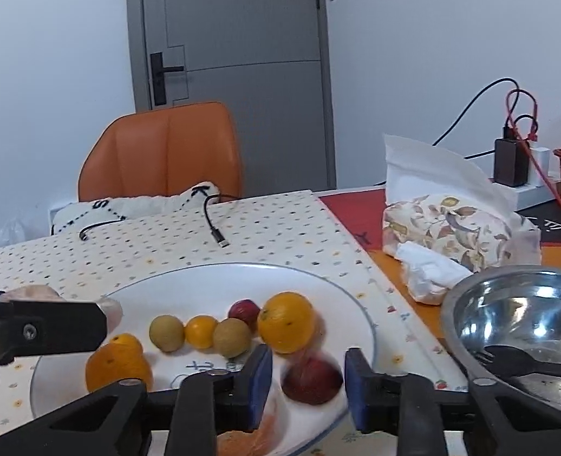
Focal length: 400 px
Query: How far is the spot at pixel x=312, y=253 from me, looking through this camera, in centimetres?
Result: Approximately 42.1cm.
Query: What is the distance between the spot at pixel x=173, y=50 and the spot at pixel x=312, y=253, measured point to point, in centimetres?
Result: Approximately 153.9cm.
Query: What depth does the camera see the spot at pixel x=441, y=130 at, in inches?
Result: Approximately 41.1in.
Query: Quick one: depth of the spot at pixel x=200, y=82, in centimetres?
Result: Approximately 169.9cm.
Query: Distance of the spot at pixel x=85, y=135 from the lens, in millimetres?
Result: Approximately 1658mm.
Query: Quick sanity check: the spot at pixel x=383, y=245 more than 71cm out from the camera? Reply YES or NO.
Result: NO.
